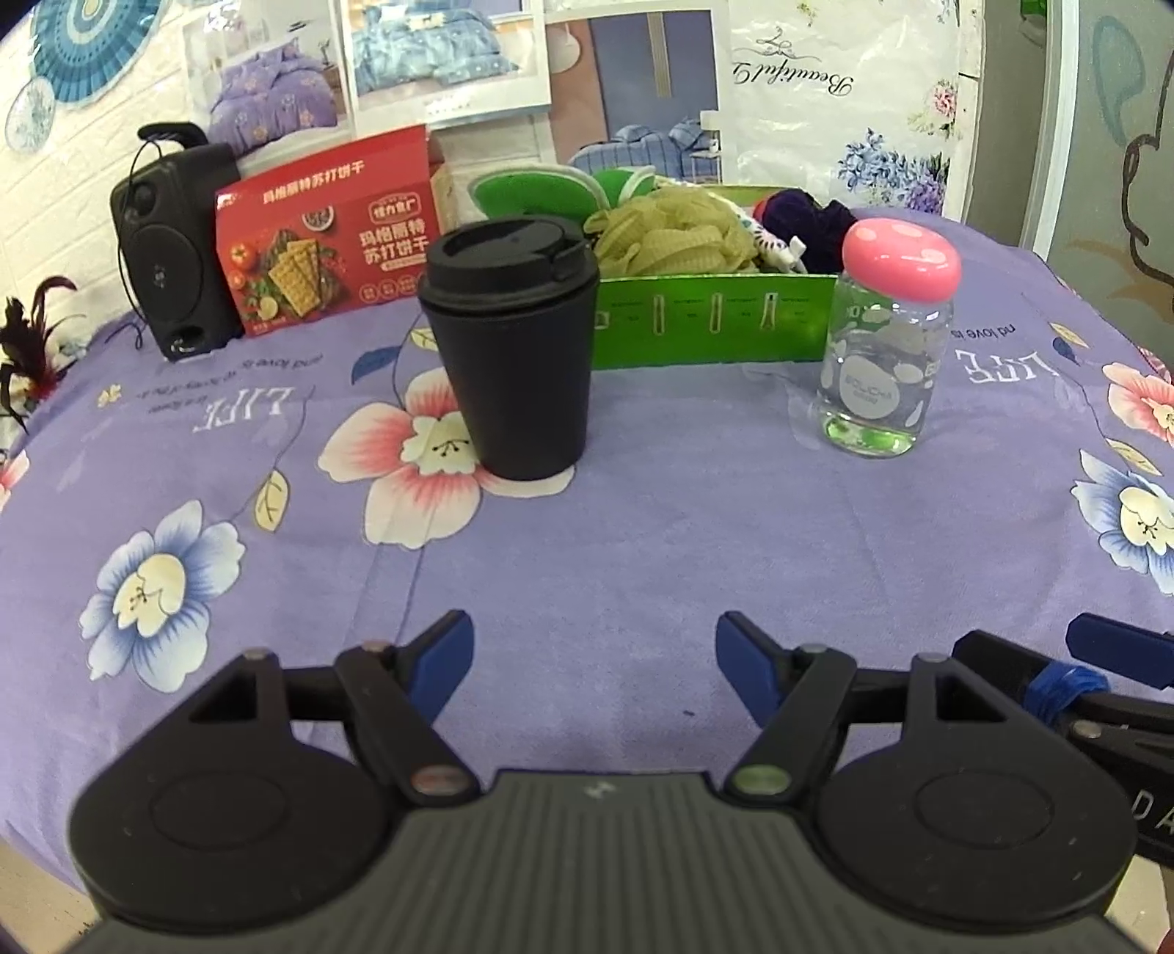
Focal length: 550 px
<question>How is the pink-lidded jar positioned relative to the camera? Give its x, y, z in millimeters, where the axes are x right, y up, z forward.</question>
<answer>[144, 77, 249]</answer>
<question>how far is the yellow-green puff from the camera along each axis (x right, y up, z forward)? give three numbers in millimeters.</question>
<answer>[41, 156, 308]</answer>
<question>Give the black cup's coordinates in the camera frame, in millimeters, with axes x right, y up, z forward.</question>
<answer>[-39, 59, 233]</answer>
